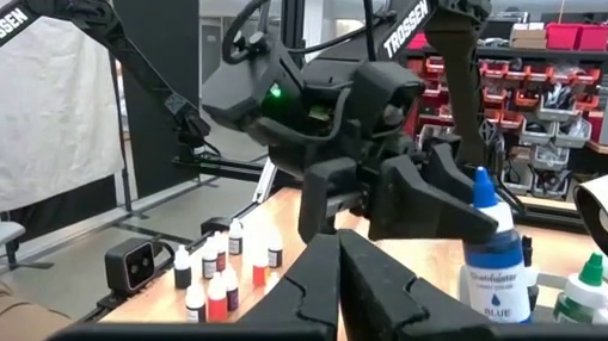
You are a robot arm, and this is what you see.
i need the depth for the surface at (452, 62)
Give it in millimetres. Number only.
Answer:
560
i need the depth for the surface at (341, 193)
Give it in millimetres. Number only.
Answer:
245
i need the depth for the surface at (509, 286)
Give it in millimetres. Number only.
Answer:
242
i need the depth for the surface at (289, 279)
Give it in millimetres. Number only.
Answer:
73
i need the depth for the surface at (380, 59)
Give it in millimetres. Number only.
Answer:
383
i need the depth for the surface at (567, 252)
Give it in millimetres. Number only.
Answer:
579
